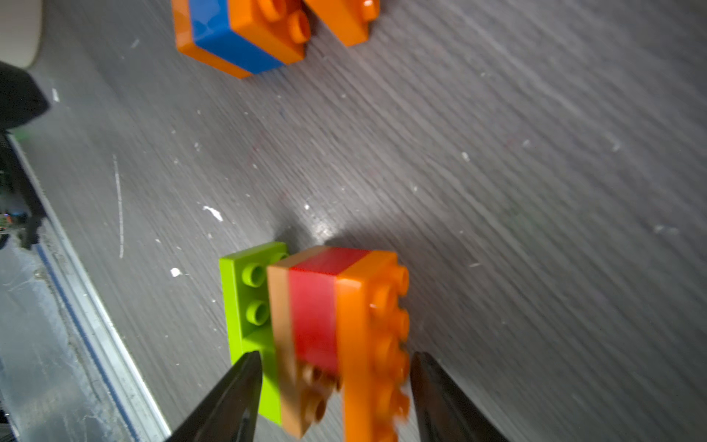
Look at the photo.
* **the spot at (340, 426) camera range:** 12.9 centimetres
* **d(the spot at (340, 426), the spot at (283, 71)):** 16.6 centimetres
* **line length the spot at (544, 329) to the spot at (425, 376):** 4.3 centimetres
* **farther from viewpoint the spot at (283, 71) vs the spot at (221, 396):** the spot at (283, 71)
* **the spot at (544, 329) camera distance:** 8.3 centimetres
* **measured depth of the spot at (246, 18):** 8.0 centimetres
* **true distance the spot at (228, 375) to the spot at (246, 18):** 10.8 centimetres
